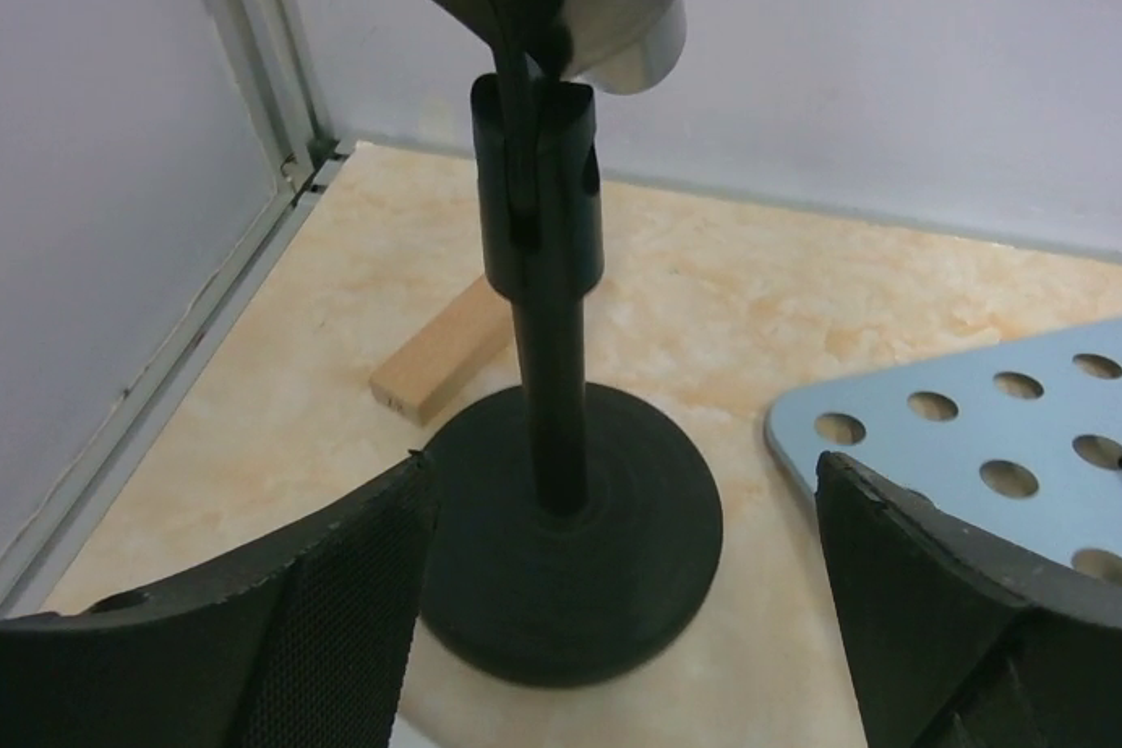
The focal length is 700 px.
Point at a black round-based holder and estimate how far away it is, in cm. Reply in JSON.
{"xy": [574, 550], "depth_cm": 23.0}
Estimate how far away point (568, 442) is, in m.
0.20
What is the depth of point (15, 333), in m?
0.26
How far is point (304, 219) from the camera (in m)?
0.36
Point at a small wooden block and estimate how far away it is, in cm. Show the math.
Pixel: (441, 356)
Edge pixels: (421, 328), (468, 378)
Span in the image = √((468 - 421)² + (378 - 328)²) = 69 px
Real span ≈ 3.0 cm
Depth = focal length · real span / span in the image = 700 · 3.0 / 69 = 30.4 cm
